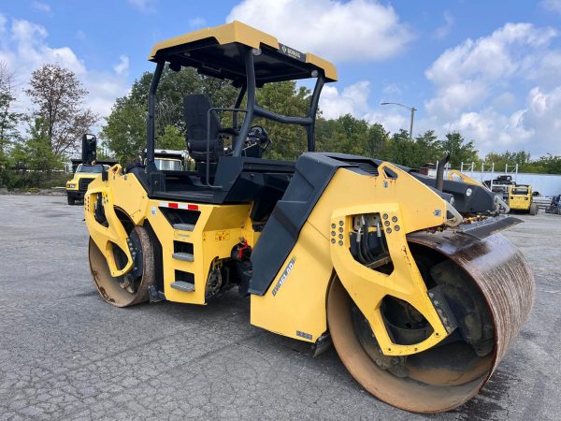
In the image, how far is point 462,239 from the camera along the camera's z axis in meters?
2.95

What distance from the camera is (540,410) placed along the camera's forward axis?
3.01 metres

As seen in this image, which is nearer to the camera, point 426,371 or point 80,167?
point 426,371

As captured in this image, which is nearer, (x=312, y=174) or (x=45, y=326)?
(x=312, y=174)

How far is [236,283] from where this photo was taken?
459 cm

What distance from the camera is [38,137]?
98.6 feet

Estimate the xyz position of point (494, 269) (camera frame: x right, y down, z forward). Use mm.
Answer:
(1348, 375, 2967)

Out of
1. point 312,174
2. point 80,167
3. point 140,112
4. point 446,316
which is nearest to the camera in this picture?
point 446,316

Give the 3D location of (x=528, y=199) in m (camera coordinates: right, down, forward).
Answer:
(11.92, -0.52, 22.58)

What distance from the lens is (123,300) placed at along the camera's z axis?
5000mm

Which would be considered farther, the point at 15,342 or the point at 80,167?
the point at 80,167

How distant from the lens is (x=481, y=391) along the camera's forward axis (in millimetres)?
3217

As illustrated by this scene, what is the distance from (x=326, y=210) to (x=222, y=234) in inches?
54.1

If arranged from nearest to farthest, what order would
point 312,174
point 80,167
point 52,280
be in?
point 312,174, point 52,280, point 80,167

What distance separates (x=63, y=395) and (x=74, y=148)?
35083mm

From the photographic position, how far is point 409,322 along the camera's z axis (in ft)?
10.3

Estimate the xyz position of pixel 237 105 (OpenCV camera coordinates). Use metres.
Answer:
(-0.52, -1.25, 5.61)

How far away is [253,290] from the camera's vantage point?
359cm

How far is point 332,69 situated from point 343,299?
278 cm

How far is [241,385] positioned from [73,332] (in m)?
1.84

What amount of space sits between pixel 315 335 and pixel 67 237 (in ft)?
27.4

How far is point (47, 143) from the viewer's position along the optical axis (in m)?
29.8

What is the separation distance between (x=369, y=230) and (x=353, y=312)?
73 cm
